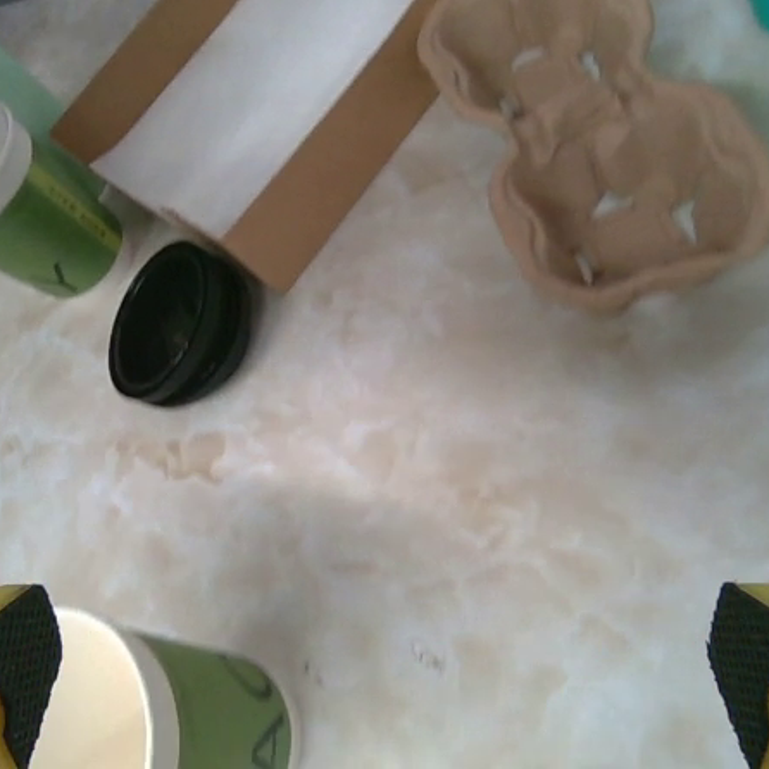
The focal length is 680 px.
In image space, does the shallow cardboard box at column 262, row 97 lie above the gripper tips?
Yes.
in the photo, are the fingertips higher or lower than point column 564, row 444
In the photo, the fingertips appear lower than point column 564, row 444.
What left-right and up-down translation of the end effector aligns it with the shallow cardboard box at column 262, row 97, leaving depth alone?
Shift 7.6 centimetres left and 3.7 centimetres up.
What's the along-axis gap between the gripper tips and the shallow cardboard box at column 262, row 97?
Approximately 40.1 centimetres.
